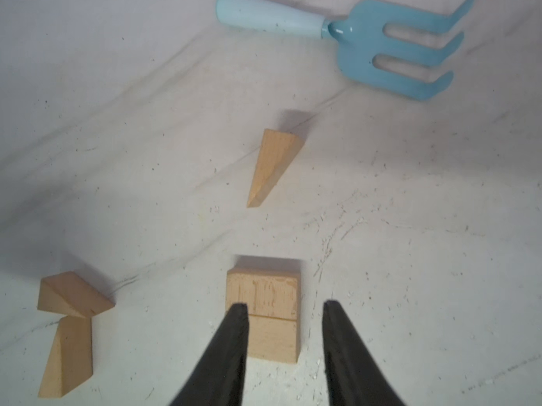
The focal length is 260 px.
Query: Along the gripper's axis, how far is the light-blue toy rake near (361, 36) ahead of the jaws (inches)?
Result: approx. 7.4 in
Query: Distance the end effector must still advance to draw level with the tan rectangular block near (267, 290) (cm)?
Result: approx. 8.6 cm
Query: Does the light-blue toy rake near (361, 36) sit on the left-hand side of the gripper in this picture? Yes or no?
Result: no
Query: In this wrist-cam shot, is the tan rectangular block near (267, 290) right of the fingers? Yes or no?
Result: no
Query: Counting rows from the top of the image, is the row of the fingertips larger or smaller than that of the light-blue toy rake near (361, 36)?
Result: larger
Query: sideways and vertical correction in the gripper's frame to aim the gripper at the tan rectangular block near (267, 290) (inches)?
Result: left 0.5 in and down 3.5 in
